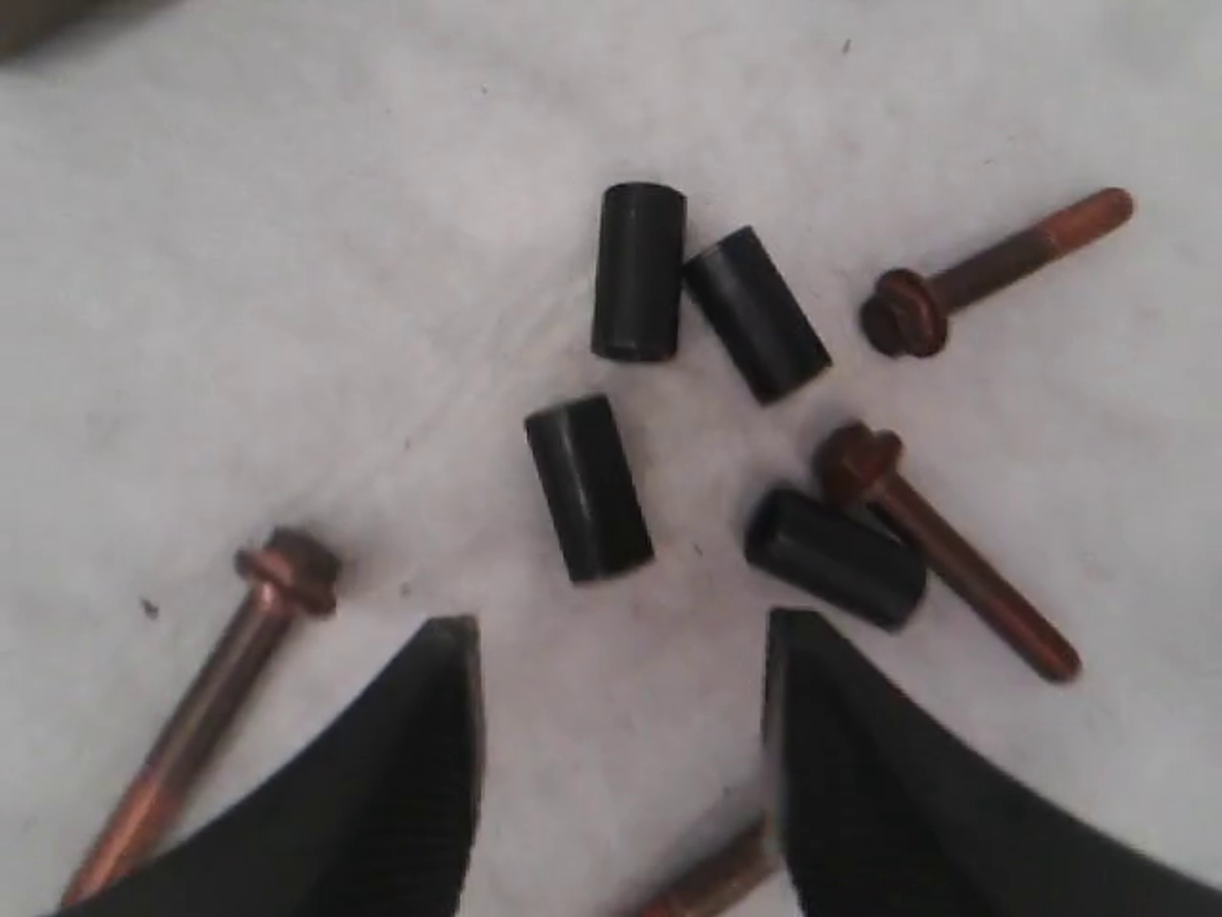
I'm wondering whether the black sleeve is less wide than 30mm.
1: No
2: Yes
2
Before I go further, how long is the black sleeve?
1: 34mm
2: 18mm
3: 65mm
1
